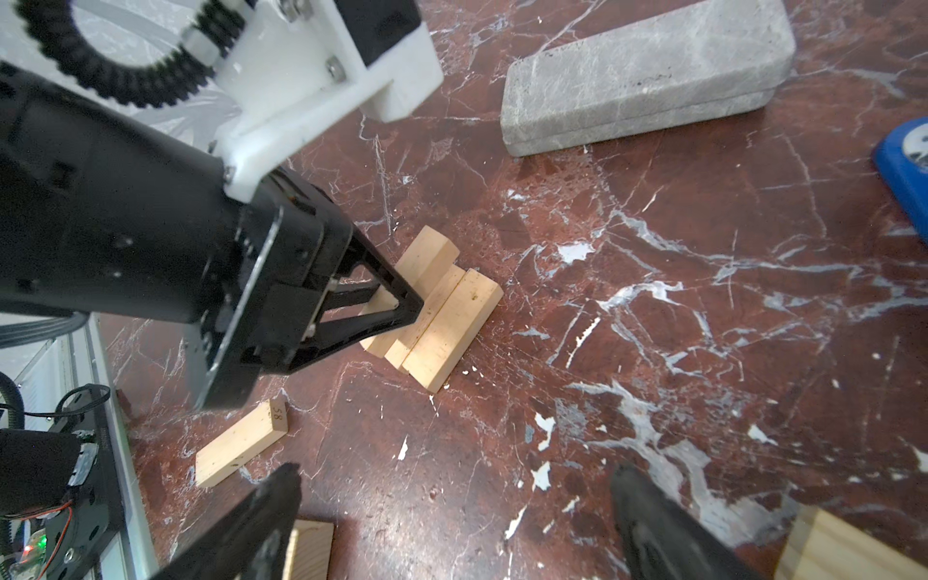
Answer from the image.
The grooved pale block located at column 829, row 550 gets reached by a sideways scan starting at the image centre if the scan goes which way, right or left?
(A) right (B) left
(A)
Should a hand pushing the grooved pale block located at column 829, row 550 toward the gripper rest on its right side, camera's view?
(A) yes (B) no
(A)
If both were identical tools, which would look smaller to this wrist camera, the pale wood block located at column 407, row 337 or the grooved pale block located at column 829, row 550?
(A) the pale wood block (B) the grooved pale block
(A)
